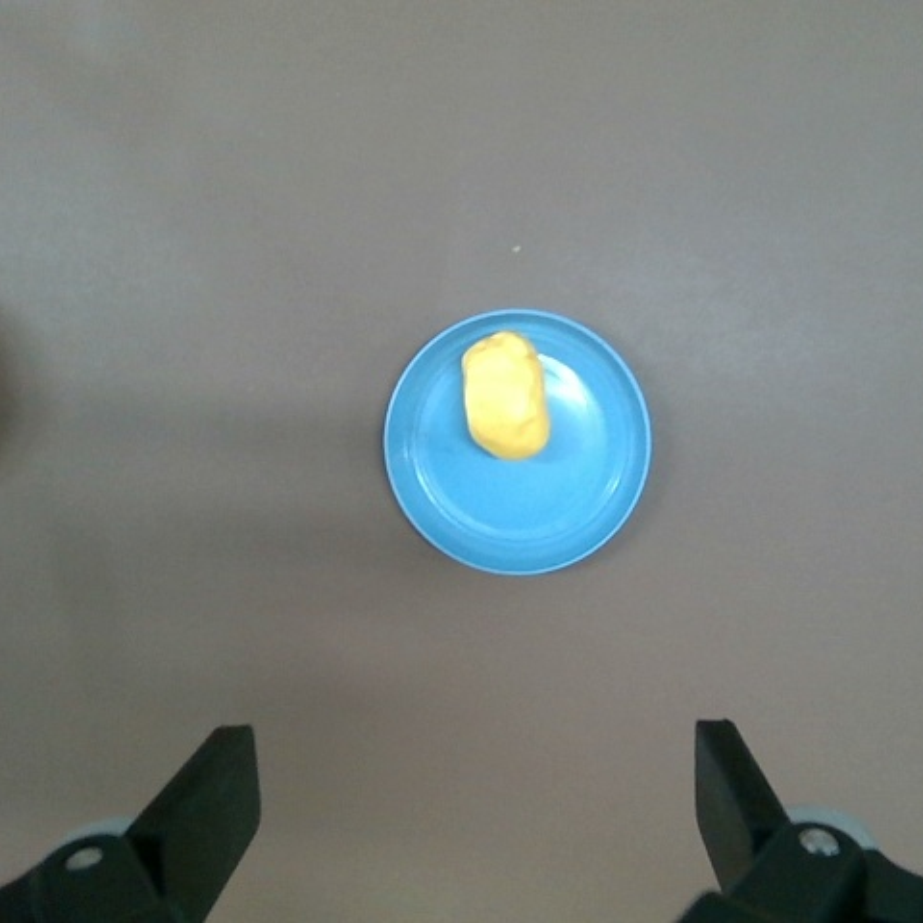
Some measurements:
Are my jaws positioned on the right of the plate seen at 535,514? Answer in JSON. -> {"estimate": false}
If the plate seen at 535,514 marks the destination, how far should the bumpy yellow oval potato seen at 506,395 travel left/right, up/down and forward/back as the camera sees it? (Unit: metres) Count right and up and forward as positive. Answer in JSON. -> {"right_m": 0.020, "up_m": -0.086, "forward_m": 0.057}
